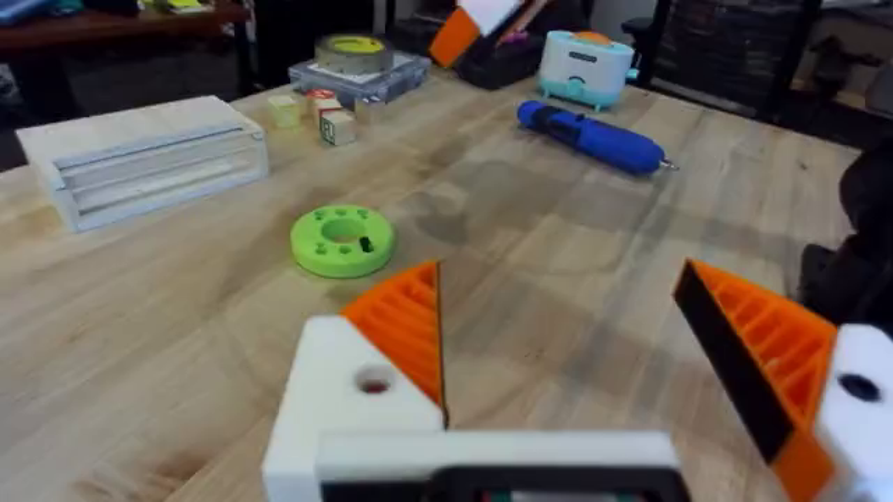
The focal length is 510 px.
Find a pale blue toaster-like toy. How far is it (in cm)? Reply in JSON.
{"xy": [586, 64], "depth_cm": 76.6}
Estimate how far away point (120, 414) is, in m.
0.305
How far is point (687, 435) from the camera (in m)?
0.335
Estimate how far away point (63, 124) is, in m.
0.475
